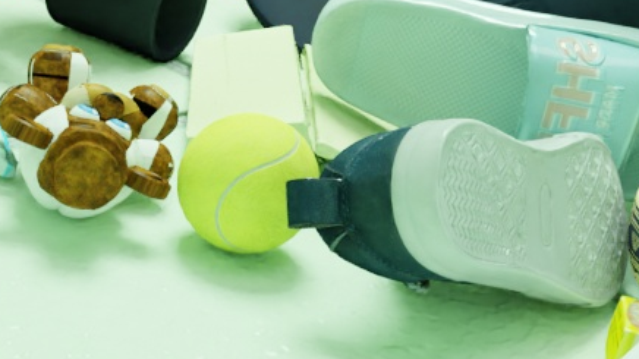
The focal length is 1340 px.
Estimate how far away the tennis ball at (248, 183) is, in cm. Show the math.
Opposite edges: (177, 172), (319, 172)
Actual size across the line of sight: about 6.6 cm
Size in the image = 319 - 177 = 142 px
Distance from the camera = focal length * actual size / size in the image = 1340 * 6.6 / 142 = 62.3 cm
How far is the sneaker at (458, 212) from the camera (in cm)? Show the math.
Opposite edges: (286, 184), (626, 225)
Actual size across the line of sight: about 16.6 cm
Size in the image = sqrt((626 - 286)^2 + (225 - 184)^2) = 342 px
Distance from the camera = focal length * actual size / size in the image = 1340 * 16.6 / 342 = 65.0 cm
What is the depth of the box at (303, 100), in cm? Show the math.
Opposite edges: (188, 92), (395, 127)
Actual size across the line of sight: about 12.6 cm
Size in the image = sqrt((395 - 188)^2 + (127 - 92)^2) = 210 px
Distance from the camera = focal length * actual size / size in the image = 1340 * 12.6 / 210 = 80.4 cm
